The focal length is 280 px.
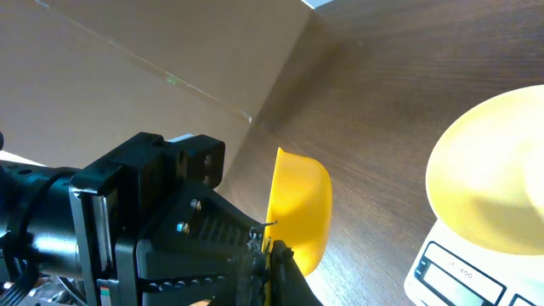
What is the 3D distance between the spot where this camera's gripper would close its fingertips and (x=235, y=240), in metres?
0.054

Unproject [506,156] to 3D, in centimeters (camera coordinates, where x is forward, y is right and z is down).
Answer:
(22.7, 19.7, 0.4)

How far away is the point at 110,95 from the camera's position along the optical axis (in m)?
0.815

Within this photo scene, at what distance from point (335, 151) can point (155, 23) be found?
0.661 m

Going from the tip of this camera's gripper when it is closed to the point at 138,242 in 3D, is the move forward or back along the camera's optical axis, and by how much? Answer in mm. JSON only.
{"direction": "forward", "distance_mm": 28}

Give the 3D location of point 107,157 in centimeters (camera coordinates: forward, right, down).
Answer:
(12.9, -7.6, 0.2)

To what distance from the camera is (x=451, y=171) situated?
23.7cm

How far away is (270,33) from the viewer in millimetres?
898

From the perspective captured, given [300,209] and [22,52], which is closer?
[300,209]

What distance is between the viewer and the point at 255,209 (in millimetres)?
667

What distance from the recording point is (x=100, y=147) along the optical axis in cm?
84.3

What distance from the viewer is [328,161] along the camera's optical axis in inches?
19.84

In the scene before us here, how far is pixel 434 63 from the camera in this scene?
391mm

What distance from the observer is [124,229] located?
0.423 ft

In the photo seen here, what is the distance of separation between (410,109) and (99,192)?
0.397m

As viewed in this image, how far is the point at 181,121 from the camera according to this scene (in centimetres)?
89.3

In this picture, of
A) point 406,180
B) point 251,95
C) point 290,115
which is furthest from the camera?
point 251,95

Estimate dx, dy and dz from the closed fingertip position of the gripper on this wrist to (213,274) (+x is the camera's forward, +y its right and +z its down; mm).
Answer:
(41, -27, 25)

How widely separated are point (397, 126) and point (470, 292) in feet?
0.763

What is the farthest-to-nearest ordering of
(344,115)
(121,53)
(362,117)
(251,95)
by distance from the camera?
(251,95), (121,53), (344,115), (362,117)

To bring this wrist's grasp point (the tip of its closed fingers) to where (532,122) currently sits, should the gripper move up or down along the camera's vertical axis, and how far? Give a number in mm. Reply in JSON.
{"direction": "up", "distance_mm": 58}

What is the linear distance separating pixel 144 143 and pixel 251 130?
0.787m

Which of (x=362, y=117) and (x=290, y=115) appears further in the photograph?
(x=290, y=115)

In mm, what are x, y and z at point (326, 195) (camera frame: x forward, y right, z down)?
(135, 28, 21)

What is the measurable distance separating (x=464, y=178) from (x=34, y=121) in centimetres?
99.9

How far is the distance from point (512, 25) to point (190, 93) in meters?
0.774

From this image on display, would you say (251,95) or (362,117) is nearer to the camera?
(362,117)
